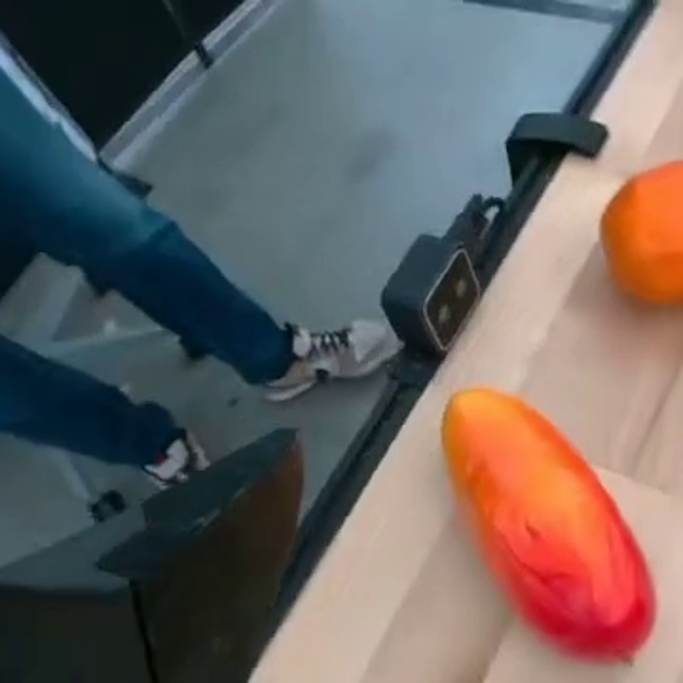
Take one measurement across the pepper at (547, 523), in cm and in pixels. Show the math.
Real size ≈ 5.4 cm
Endpoints: (484, 559), (608, 490)
Size in the image = √((608 - 484)² + (559 - 490)²) = 142 px
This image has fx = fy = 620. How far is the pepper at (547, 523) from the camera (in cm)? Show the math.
Distance = focal length · real size / size in the image = 620 · 5.4 / 142 = 23.6 cm
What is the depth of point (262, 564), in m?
0.087
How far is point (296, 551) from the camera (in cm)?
29.3
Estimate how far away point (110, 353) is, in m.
1.377
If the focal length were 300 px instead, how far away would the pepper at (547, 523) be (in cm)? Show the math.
Distance = focal length · real size / size in the image = 300 · 5.4 / 142 = 11.4 cm
